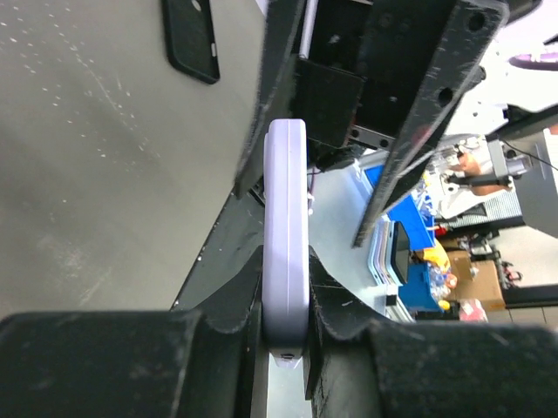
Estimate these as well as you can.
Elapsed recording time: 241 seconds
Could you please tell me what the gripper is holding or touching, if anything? The gripper is holding a smooth, pale lavender-white object with rounded edges.
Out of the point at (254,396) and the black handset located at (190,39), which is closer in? The point at (254,396).
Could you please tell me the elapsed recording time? 241 seconds.
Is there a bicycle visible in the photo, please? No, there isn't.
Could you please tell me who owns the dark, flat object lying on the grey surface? I can't tell who owns it from the photo.
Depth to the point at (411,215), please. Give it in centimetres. About 94.8 centimetres.
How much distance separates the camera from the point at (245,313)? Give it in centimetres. About 7.7 centimetres.
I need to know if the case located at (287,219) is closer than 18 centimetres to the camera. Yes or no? Yes.
